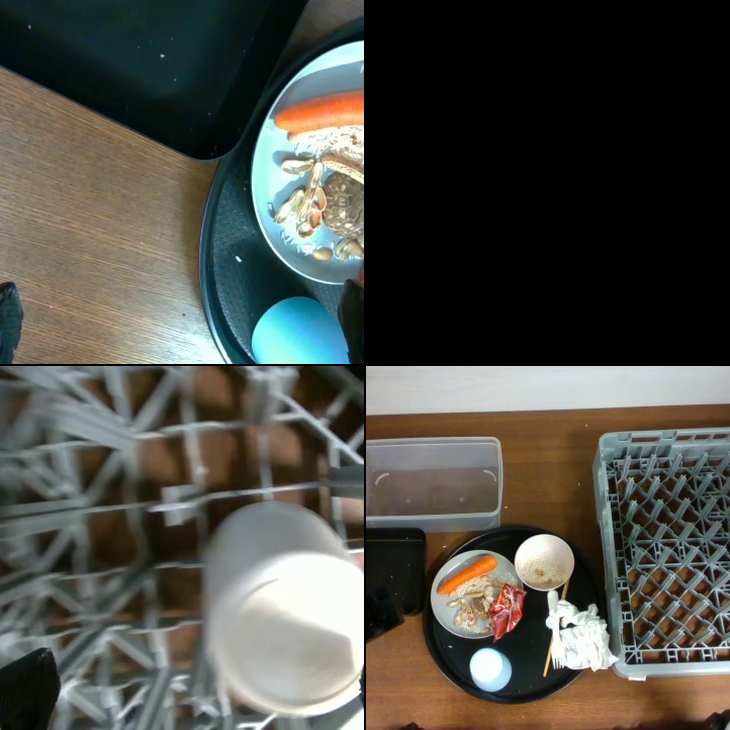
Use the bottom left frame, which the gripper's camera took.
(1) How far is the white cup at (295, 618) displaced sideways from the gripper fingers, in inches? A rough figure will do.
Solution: Estimate: 1 in to the right.
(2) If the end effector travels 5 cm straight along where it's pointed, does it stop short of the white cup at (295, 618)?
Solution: no
